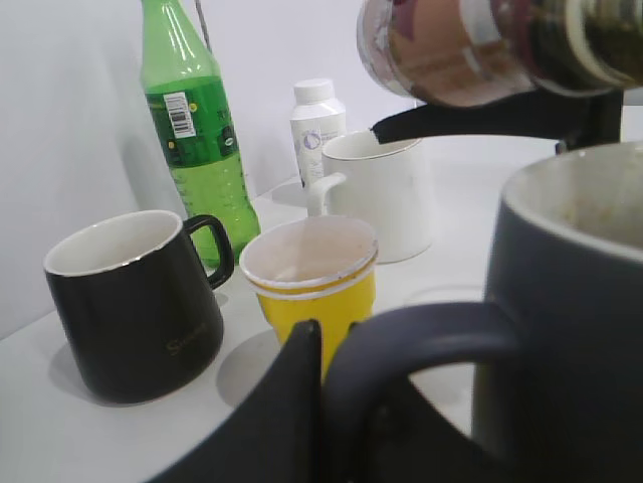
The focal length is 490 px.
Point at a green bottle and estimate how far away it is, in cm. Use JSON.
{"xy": [196, 132], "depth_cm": 38.6}
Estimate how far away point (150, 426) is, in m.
0.277
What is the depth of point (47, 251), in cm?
41.3
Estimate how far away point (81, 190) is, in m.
0.429
